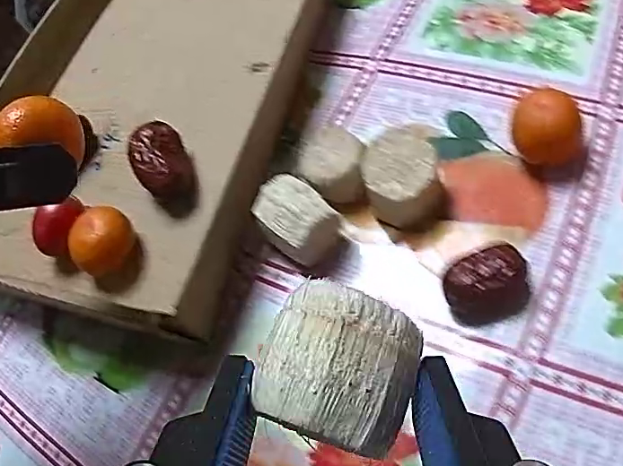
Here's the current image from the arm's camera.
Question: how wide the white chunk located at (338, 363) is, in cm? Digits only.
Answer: 3.1

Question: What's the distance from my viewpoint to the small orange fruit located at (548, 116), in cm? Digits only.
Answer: 20.3

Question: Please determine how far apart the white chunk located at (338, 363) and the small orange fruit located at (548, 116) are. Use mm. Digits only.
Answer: 148

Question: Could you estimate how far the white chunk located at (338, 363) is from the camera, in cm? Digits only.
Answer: 10.3

